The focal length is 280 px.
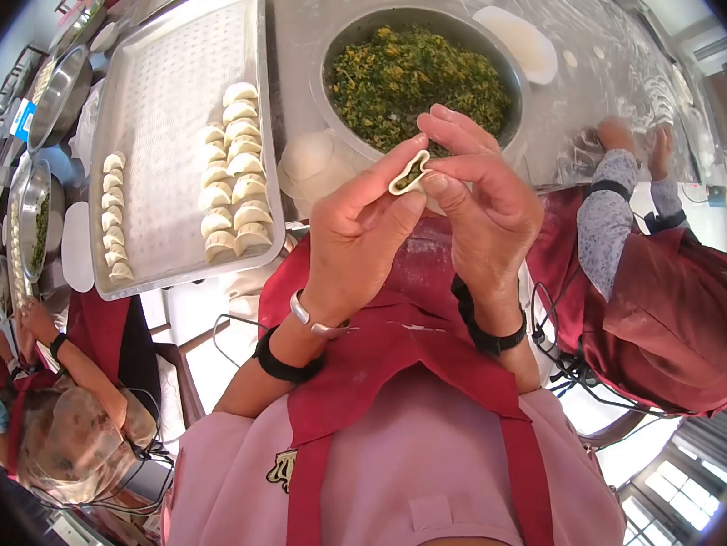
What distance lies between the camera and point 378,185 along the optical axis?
17.2 cm

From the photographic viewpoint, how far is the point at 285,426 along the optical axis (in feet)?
0.67

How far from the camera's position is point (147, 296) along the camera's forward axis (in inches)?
40.67

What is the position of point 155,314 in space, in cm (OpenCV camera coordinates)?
(-97.1, 20.3, 103.0)

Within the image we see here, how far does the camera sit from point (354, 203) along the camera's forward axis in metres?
0.18

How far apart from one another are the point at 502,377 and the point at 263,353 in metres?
0.22

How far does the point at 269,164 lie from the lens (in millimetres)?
310

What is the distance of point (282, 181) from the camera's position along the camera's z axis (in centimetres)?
35.6

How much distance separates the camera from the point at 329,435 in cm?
18.2

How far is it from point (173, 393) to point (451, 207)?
756mm

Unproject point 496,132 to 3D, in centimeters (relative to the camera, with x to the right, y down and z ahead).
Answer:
(18.0, -18.8, 31.1)

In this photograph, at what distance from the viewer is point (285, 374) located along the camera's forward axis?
0.24 meters

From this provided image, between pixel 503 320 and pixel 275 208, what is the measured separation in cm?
27.6

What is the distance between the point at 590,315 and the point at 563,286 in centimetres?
9.0

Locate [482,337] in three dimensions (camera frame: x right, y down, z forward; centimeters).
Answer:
(11.7, 6.5, 25.4)

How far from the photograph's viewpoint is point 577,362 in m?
0.42
